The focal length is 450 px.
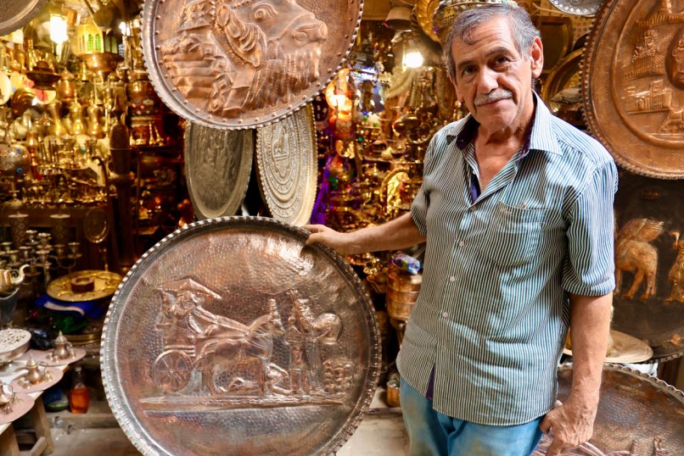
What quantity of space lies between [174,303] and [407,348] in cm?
88

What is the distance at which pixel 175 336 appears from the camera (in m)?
1.69

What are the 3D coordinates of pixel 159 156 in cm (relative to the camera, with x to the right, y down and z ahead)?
(-180, -70, 444)

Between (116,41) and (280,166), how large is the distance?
3.41 metres

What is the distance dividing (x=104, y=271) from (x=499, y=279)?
10.8 ft

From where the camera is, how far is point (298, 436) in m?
1.76

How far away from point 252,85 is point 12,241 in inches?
123

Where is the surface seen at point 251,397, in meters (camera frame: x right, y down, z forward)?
(-0.36, 0.68, 1.76)

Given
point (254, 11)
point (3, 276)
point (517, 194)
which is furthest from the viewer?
point (3, 276)

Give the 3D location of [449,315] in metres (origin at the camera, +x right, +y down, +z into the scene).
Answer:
(0.33, 0.27, 1.40)

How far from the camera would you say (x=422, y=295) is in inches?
61.8

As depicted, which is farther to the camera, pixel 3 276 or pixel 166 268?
pixel 3 276

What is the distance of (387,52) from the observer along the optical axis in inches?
166

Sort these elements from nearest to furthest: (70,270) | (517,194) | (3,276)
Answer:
(517,194), (3,276), (70,270)

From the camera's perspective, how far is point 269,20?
155 centimetres

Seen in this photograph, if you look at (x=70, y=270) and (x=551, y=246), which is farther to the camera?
(x=70, y=270)

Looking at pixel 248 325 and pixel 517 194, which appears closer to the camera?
pixel 517 194

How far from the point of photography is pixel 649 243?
7.32 ft

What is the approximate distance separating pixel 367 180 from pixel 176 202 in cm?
213

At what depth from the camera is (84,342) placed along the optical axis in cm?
313

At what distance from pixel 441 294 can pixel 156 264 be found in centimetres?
105

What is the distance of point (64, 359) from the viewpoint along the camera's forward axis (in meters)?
2.62

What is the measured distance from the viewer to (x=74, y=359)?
2.62m
